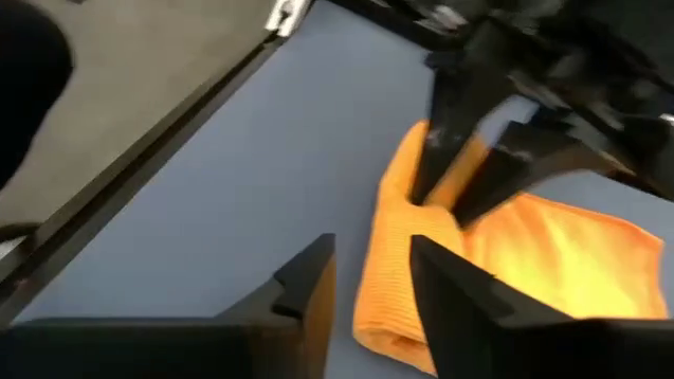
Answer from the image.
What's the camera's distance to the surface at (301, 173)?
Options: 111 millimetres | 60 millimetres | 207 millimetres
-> 207 millimetres
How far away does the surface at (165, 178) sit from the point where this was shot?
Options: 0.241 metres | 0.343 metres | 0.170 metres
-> 0.170 metres
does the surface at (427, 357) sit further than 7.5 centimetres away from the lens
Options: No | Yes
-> Yes
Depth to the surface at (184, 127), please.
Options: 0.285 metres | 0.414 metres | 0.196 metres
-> 0.196 metres
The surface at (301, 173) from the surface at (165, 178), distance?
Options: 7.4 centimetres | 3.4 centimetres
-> 7.4 centimetres
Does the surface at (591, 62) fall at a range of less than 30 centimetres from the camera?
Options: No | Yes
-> Yes
